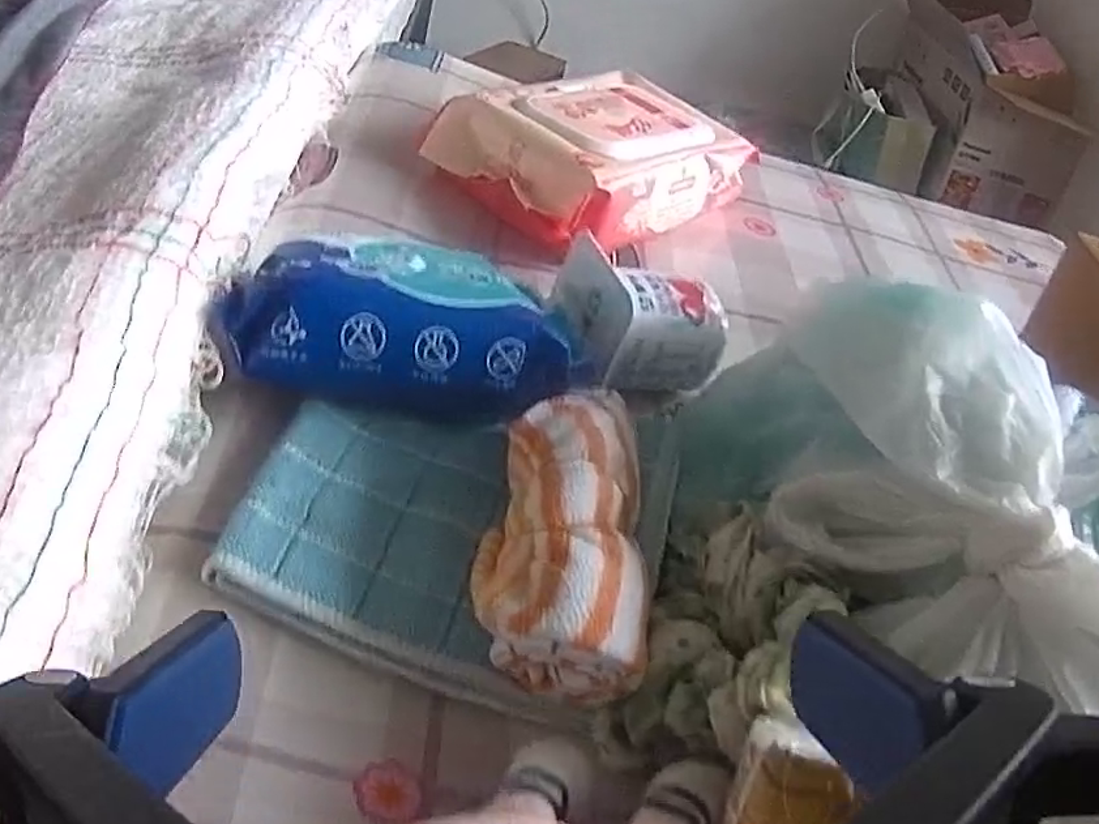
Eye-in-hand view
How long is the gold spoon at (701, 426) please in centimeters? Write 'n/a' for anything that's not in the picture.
n/a
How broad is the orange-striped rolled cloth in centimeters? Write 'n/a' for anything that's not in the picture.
around 5.1 cm
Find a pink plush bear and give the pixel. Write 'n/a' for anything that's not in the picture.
n/a
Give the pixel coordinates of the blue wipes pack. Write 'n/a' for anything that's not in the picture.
(389, 342)
